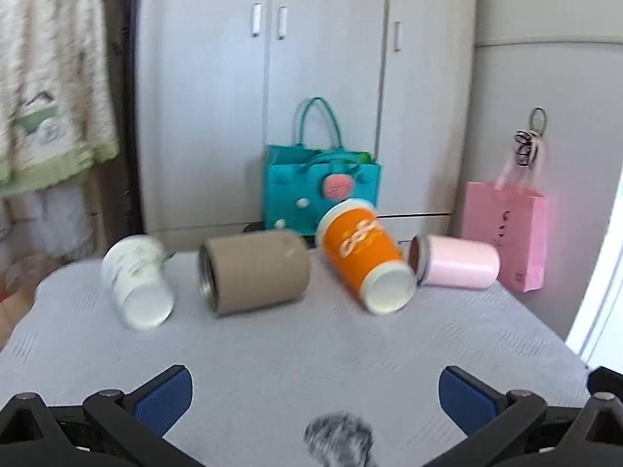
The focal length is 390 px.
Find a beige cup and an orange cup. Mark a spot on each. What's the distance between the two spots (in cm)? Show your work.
Beige cup: pixel (250, 271), depth ≈ 36.6 cm
Orange cup: pixel (351, 235), depth ≈ 44.3 cm
Gap across the image ≈ 11.2 cm
Depth gap = 44.3 - 36.6 = 7.7 cm
Total distance = √(gap across the image² + depth gap²) = √(11.2² + 7.7²) = 13.6 cm
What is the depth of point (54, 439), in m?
0.06
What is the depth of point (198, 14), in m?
0.82
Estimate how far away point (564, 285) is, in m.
0.86
